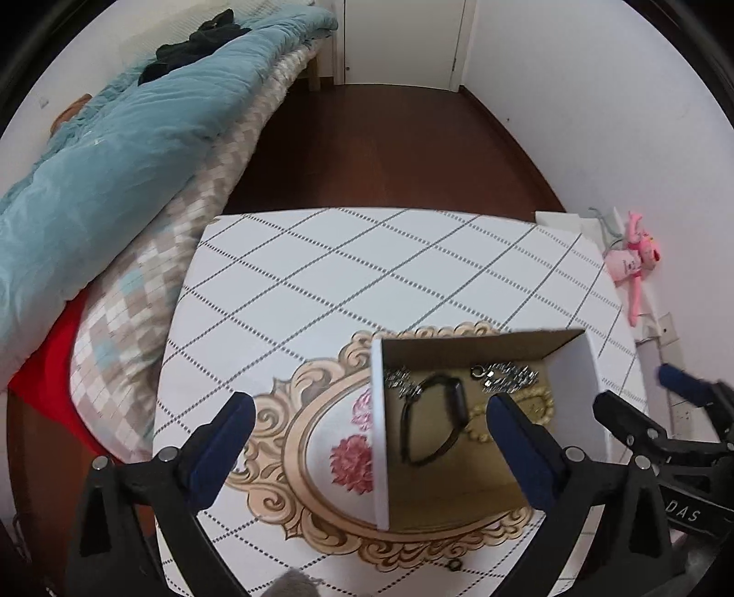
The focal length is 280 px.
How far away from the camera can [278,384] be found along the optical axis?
0.721ft

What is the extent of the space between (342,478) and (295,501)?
4.3 centimetres

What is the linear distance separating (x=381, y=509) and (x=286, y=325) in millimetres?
171

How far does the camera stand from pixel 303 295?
257 millimetres

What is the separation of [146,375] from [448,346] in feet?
0.995

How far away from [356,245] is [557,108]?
3.922 ft

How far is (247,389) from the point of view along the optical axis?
8.50 inches

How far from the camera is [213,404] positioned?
207 mm

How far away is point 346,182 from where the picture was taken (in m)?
0.971

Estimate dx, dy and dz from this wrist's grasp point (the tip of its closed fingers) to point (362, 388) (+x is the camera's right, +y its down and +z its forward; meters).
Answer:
(-0.005, 0.026, 0.092)

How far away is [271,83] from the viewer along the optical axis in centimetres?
55.9

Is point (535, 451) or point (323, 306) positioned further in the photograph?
point (323, 306)

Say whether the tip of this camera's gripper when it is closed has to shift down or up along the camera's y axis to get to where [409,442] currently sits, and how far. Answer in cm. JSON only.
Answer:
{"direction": "down", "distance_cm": 6.6}

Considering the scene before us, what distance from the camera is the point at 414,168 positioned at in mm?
1029

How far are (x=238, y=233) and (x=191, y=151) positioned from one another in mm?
160

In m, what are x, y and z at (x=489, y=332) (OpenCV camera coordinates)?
(0.114, 0.019, 0.248)

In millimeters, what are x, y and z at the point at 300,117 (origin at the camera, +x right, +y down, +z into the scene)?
(-371, -1059, 1234)

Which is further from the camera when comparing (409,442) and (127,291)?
(127,291)

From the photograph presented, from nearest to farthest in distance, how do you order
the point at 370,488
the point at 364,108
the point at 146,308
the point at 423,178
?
the point at 370,488, the point at 146,308, the point at 423,178, the point at 364,108

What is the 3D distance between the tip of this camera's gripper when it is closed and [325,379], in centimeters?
10.2

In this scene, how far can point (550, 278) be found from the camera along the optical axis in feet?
0.919

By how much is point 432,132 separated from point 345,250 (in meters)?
1.288

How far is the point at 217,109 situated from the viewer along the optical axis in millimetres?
296

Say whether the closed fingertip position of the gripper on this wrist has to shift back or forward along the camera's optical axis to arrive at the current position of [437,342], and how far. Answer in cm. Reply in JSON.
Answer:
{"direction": "forward", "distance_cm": 4.4}

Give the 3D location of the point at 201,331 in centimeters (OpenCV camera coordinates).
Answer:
(-16.0, 1.9, 23.6)

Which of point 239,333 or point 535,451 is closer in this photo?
point 535,451

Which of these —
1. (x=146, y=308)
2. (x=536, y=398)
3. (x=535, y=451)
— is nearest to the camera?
(x=535, y=451)
